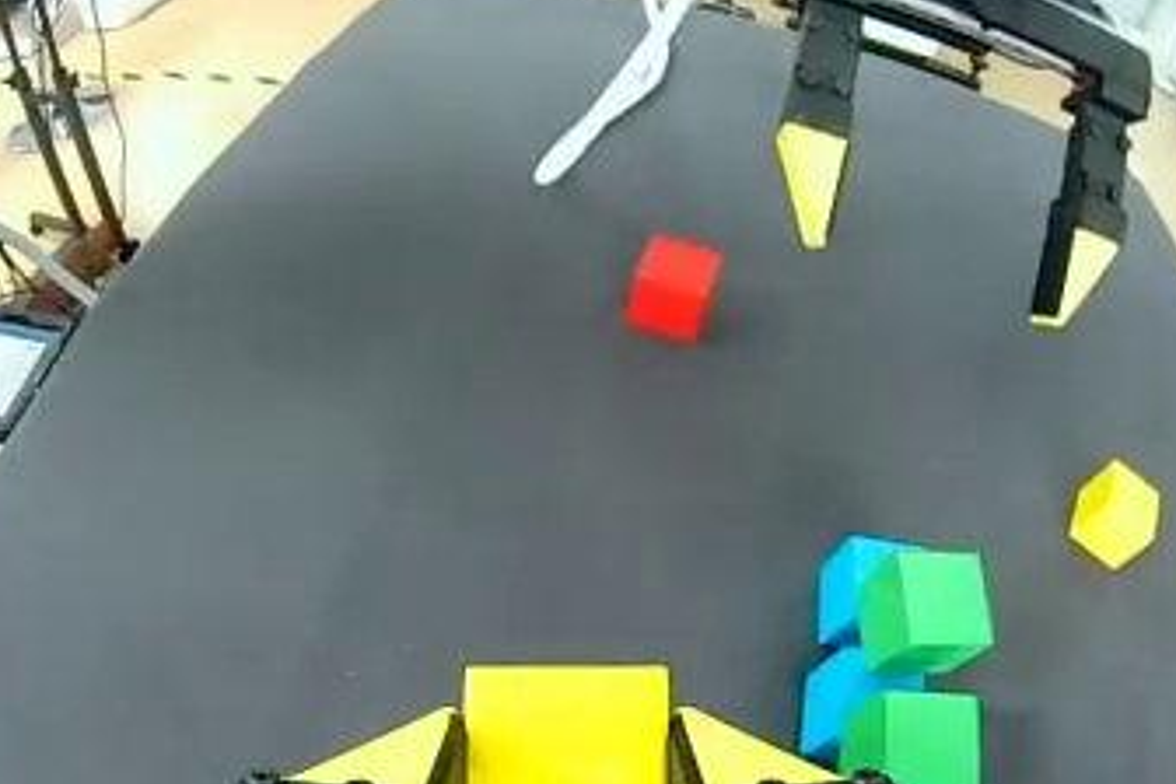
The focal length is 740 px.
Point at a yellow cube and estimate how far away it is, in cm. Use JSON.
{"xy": [1118, 509], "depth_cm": 25.9}
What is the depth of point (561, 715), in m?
0.113
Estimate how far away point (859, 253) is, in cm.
36.8
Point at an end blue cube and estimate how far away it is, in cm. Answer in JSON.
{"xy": [862, 554], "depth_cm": 23.1}
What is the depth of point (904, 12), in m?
0.204
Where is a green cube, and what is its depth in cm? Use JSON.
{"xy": [925, 607], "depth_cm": 19.0}
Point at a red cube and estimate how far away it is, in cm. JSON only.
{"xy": [677, 274], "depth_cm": 29.7}
